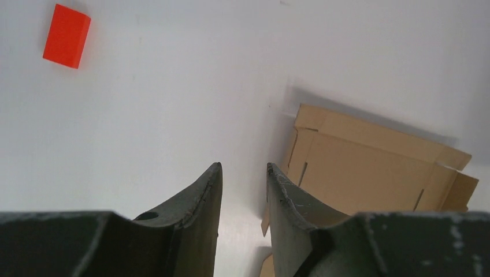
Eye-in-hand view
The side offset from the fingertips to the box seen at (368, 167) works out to 0.168 m right.
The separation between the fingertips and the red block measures 0.214 m.
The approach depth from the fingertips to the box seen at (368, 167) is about 0.103 m.
